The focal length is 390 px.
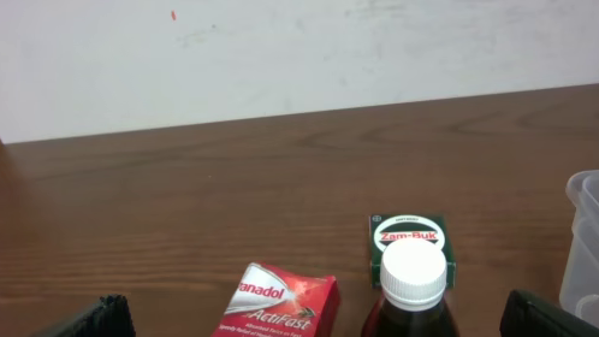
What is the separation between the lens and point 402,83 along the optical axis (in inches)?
23.03

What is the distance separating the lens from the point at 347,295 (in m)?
0.307

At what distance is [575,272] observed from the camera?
0.808ft

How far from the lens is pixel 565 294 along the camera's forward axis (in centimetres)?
26.3

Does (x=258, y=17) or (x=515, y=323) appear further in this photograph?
(x=258, y=17)

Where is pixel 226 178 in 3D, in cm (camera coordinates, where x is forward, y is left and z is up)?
(48.2, 8.9, -1.3)

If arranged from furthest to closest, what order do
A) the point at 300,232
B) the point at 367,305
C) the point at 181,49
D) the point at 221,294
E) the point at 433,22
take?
the point at 181,49
the point at 433,22
the point at 300,232
the point at 221,294
the point at 367,305

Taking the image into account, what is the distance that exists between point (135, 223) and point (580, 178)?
40.5cm

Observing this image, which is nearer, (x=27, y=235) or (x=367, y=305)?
(x=367, y=305)

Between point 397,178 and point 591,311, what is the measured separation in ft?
0.732

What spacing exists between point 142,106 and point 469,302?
21.42 inches

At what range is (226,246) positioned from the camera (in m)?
0.377

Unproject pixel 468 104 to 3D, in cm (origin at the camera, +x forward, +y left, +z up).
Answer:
(57.3, -25.0, 9.5)

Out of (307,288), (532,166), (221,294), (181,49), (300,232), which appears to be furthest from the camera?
(181,49)

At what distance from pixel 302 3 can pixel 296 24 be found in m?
0.030

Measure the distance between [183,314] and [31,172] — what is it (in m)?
0.410

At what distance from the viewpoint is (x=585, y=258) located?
0.754 feet

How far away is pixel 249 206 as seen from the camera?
16.87 inches

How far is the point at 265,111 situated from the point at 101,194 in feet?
0.860

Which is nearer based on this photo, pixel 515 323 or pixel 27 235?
pixel 515 323

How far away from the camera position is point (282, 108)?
2.021 feet

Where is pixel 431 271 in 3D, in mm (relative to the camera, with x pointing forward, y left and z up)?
(174, -59, -46)

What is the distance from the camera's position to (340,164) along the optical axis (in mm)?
477
